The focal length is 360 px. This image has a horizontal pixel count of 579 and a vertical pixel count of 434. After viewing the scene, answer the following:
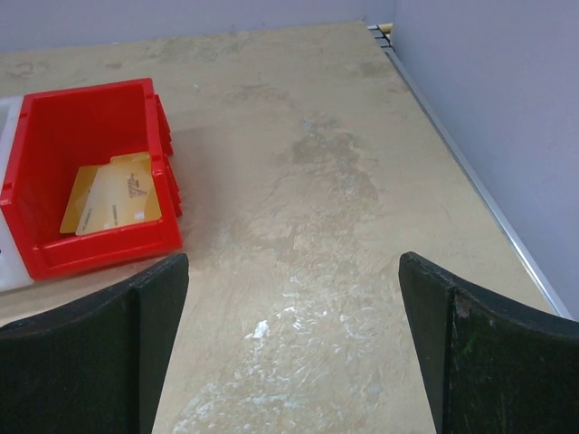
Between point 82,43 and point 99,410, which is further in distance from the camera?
point 82,43

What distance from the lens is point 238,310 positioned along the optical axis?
0.982 feet

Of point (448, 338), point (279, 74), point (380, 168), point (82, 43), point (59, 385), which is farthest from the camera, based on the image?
point (82, 43)

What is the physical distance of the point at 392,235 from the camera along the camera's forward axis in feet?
1.14

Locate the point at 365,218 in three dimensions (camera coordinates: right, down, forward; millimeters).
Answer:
(71, -4, 358)

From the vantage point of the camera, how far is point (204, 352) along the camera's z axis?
279 mm

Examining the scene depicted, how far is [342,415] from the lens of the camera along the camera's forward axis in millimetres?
255

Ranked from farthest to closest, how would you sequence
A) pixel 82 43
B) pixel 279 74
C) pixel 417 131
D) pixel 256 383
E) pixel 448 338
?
1. pixel 82 43
2. pixel 279 74
3. pixel 417 131
4. pixel 256 383
5. pixel 448 338

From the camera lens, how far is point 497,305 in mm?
89

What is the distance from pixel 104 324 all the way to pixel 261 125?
38.3cm

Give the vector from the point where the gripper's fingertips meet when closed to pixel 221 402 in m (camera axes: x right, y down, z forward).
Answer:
(-0.053, 0.117, 0.109)

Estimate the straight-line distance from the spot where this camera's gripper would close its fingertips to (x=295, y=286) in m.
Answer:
0.17

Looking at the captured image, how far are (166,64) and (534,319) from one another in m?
0.56

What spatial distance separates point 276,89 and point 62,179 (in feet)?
0.93

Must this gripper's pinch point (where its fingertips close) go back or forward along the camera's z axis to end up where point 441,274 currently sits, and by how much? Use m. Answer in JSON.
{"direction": "back", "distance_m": 0.036}

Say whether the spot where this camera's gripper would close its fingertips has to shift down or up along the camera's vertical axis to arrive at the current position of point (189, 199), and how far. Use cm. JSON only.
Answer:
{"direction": "up", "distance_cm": 3.9}

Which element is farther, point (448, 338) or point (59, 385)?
point (448, 338)

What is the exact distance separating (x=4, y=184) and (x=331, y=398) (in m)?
0.30

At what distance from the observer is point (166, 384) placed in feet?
0.87

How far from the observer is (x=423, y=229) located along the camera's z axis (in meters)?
0.35

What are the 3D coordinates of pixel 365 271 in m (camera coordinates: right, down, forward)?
(0.063, 0.045, 0.323)

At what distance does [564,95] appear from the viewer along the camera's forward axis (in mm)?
310

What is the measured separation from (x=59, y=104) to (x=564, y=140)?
476 mm

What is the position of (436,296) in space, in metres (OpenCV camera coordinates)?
(0.044, 0.023, 0.111)

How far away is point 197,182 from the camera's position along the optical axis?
384 mm

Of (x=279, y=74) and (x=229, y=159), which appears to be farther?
(x=279, y=74)

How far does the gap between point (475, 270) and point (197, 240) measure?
0.858 feet
